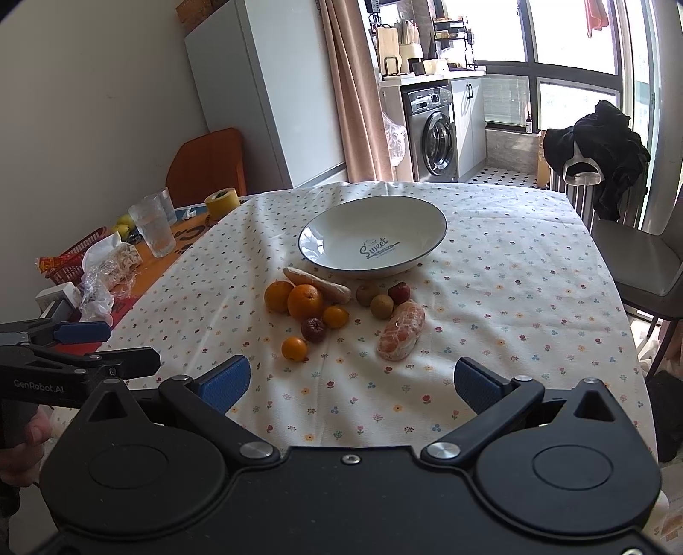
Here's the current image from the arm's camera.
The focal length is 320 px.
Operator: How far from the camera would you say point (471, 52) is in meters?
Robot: approx. 2.079 metres
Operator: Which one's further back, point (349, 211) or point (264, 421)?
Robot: point (349, 211)
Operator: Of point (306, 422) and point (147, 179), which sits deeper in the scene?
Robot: point (147, 179)
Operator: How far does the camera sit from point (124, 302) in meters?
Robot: approx. 0.488 metres
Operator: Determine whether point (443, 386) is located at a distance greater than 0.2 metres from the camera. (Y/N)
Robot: Y
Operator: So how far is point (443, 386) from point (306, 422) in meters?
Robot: approx. 0.124 metres
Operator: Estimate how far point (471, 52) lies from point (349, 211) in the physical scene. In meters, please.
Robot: approx. 2.667 metres
